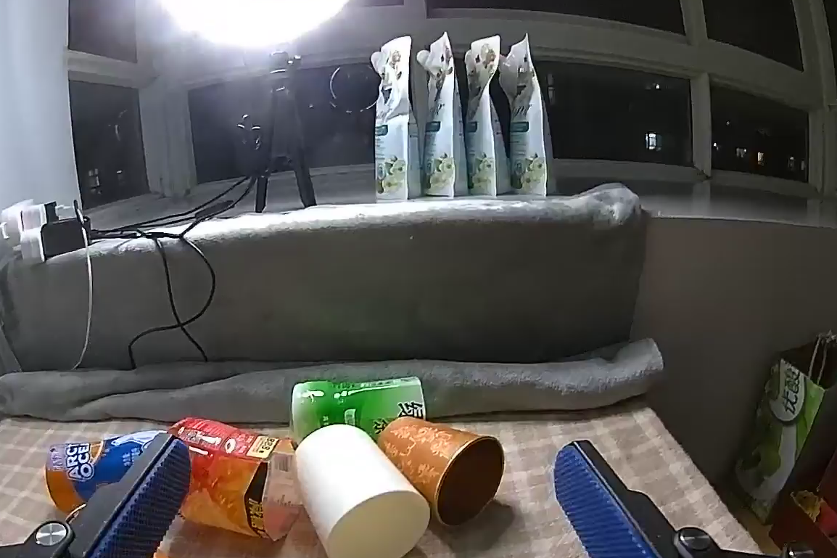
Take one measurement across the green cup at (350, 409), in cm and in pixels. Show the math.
Real size ≈ 11.7 cm
Endpoints: (292, 411), (425, 407)
Size in the image = √((425 - 292)² + (411 - 407)²) = 133 px
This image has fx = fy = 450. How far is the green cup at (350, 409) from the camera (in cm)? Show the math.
Depth = focal length × real size / size in the image = 450 × 11.7 / 133 = 39.6 cm
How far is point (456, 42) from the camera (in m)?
1.009
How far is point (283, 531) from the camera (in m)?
0.308
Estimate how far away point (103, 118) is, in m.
0.902
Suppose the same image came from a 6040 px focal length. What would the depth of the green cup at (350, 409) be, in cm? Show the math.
Depth = focal length × real size / size in the image = 6040 × 11.7 / 133 = 531.3 cm
